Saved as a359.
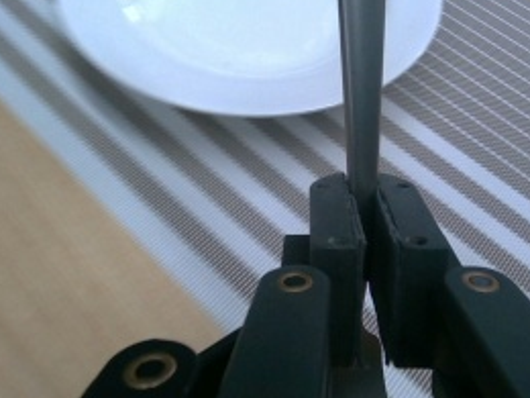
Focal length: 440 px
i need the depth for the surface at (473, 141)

0.231 m or so.

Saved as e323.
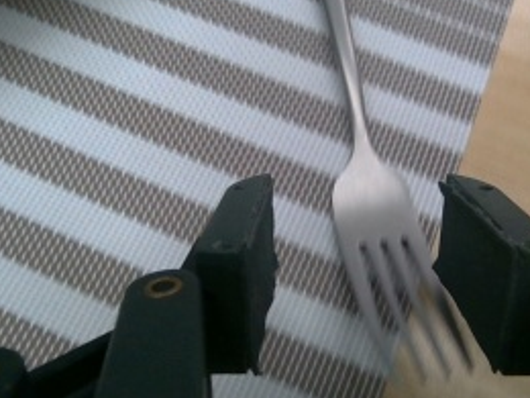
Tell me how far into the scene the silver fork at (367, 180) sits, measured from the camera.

It's about 0.127 m away.

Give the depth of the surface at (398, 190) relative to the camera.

Around 0.125 m.

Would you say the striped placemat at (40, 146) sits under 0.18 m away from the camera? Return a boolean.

true

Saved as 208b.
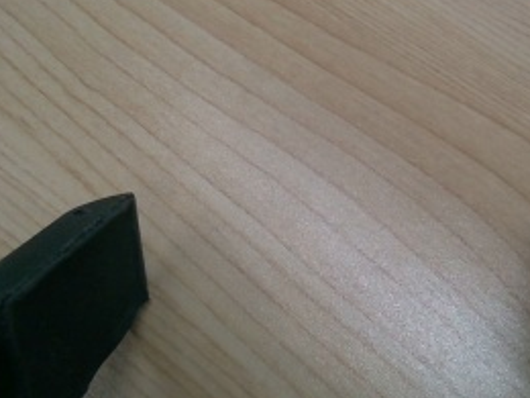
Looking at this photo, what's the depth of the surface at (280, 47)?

Around 0.127 m.

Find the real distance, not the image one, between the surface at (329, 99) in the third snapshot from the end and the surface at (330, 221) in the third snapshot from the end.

Close to 0.131 m.

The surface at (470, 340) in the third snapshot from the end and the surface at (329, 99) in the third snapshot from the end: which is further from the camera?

the surface at (329, 99) in the third snapshot from the end

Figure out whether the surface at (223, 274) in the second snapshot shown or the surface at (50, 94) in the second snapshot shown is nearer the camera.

The surface at (223, 274) in the second snapshot shown, it seems.

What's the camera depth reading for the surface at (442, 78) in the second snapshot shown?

I'd estimate 0.135 m.

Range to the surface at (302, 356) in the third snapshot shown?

0.094 m from the camera.

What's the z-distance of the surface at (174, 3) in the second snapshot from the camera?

Close to 0.149 m.

